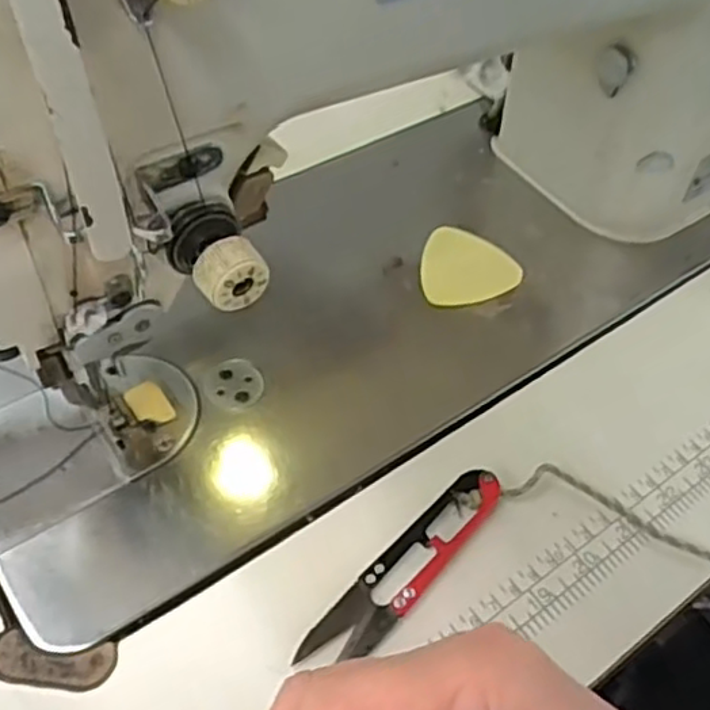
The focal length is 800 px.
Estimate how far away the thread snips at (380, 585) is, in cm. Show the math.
Opposite edges: (478, 469), (294, 664)
Physical span ≈ 10.4 cm
Span in the image = sqrt((478 - 294)^2 + (664 - 469)^2) = 268 px
Depth = focal length * physical span / span in the image = 800 * 10.4 / 268 = 31.0 cm
